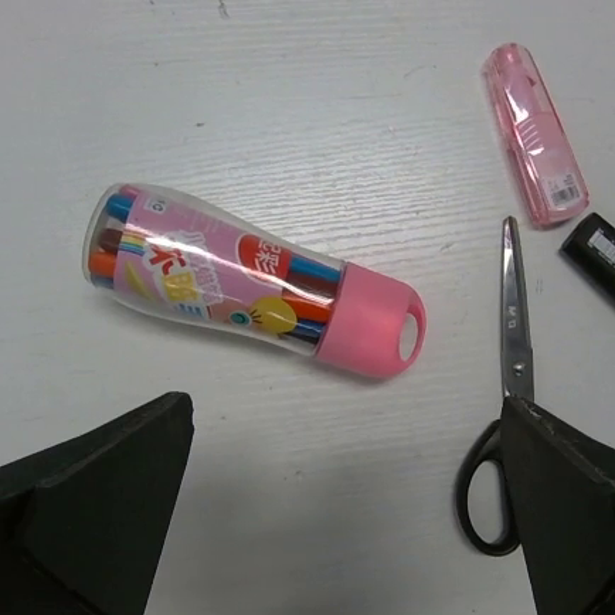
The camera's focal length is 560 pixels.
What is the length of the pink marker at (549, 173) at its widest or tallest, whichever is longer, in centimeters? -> 8 centimeters
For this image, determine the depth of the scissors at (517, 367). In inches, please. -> 10 inches
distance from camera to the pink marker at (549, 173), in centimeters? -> 25 centimeters
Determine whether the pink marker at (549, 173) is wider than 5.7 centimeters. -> Nope
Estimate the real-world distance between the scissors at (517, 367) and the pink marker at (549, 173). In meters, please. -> 0.09 meters
